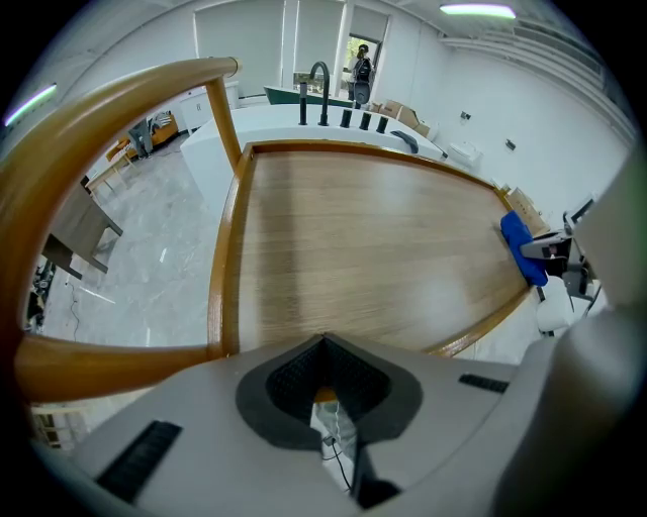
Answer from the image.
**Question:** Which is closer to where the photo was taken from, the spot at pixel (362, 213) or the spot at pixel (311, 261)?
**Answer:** spot at pixel (311, 261)

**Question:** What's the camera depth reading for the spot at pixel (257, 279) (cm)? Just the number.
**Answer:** 12.3

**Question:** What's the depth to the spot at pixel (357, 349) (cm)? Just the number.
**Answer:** 8.4

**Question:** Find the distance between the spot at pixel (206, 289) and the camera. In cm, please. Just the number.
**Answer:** 73.9

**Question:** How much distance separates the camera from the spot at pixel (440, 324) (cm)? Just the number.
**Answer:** 12.3

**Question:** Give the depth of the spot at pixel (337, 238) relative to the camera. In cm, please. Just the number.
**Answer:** 14.8

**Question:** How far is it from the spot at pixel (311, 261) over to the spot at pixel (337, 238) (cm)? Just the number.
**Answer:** 3.5

